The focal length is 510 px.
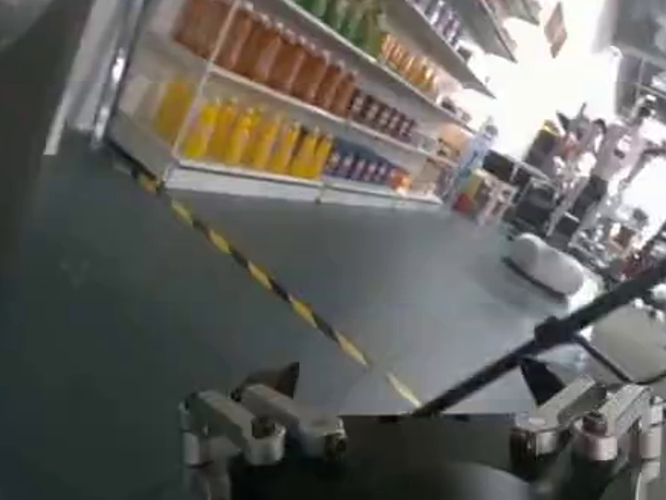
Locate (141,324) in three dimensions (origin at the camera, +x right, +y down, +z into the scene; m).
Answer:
(-0.379, 0.149, 1.056)

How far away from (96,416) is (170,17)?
5.163 ft

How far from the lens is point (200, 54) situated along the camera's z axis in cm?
187.7

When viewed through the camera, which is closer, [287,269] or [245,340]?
[245,340]

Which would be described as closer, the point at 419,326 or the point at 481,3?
the point at 419,326

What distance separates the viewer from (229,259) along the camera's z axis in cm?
156.3

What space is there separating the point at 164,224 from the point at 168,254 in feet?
0.684

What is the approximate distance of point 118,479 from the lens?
712 millimetres

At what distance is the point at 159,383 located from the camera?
922 millimetres

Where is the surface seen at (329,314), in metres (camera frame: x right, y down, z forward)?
(-0.008, 0.192, 1.533)

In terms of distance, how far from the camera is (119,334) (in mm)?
998

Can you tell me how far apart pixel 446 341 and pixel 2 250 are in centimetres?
135.3

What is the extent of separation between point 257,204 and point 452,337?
3.327ft

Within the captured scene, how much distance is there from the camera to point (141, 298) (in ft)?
3.758

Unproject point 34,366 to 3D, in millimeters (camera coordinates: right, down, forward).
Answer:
(-457, 179, 831)

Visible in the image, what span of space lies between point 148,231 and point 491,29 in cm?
266.2

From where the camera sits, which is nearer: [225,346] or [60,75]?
[60,75]

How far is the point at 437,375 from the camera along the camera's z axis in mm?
1498

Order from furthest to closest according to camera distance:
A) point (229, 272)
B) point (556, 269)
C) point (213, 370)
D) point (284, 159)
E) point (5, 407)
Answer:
point (556, 269) → point (284, 159) → point (229, 272) → point (213, 370) → point (5, 407)

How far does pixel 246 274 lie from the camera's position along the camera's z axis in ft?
5.012

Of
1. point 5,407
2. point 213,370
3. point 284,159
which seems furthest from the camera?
point 284,159

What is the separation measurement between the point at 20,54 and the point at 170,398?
56.8cm

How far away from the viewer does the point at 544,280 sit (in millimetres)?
3669
